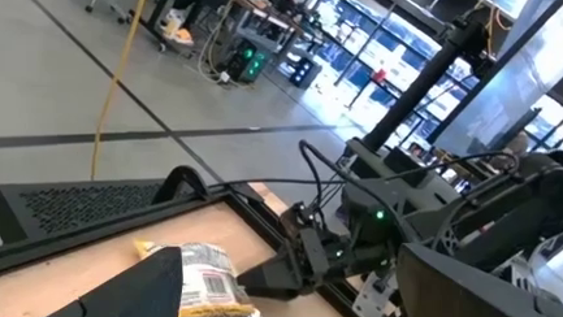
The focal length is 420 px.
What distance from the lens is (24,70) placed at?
2.407m

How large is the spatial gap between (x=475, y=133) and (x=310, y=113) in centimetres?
448.9

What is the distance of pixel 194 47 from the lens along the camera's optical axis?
15.670ft

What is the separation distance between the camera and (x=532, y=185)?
1.804ft

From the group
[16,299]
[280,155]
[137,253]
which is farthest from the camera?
[280,155]

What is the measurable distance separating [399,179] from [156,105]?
245.8 centimetres

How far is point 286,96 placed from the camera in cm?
569.6

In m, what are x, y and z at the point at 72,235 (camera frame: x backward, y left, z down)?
(-0.438, 0.229, 0.084)

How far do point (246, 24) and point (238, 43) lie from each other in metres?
0.250

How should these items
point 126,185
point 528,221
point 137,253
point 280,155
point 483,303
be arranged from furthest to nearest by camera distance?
point 280,155, point 126,185, point 528,221, point 137,253, point 483,303

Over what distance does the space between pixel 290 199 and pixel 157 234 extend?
268.4 centimetres

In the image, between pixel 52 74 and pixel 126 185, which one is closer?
pixel 126 185

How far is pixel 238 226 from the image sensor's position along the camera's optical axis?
2.317ft

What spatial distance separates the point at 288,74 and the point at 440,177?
4583mm

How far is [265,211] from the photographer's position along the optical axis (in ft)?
2.554

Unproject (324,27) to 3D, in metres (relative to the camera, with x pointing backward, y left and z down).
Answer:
(-5.294, -0.508, -1.584)

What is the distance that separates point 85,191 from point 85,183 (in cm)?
3.0

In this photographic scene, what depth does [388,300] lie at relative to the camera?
0.771 metres

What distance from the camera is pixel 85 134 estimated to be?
7.412ft

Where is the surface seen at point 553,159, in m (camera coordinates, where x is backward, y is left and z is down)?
(-0.583, -0.357, 0.002)

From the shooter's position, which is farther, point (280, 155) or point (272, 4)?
point (272, 4)

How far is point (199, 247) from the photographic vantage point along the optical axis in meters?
0.527

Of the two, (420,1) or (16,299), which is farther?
(420,1)
